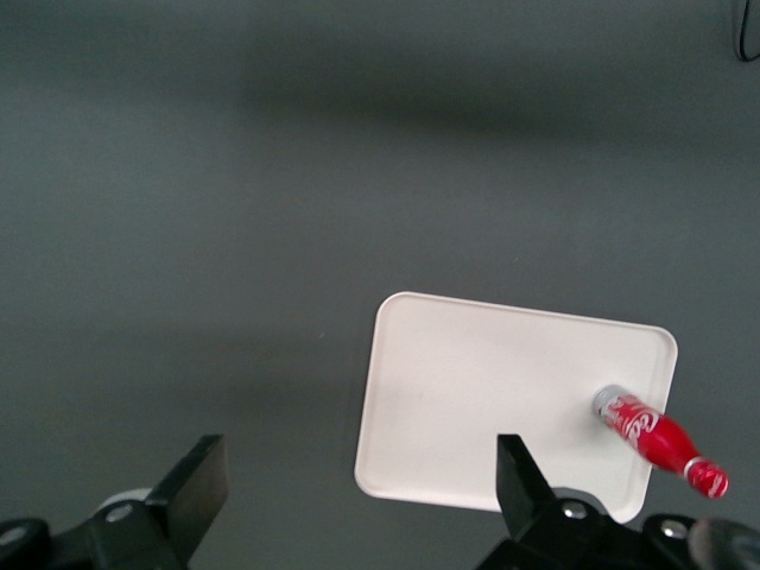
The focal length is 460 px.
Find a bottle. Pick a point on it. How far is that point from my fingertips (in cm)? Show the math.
Where the fingertips would meet: pixel (356, 442), depth ≈ 15.5 cm
Bottle: pixel (650, 432), depth ≈ 46.8 cm
Ahead = object depth − fingertip depth = 46.8 − 15.5 = 31.3 cm
Right of the fingertips ≈ 28.3 cm
Down from the fingertips ≈ 9.9 cm
Total distance = √(ahead² + right² + down²) = √(31.3² + 28.3² + 9.9²) = 43.3 cm
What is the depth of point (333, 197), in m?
0.543
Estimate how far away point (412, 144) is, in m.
0.541
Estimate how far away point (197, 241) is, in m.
0.542
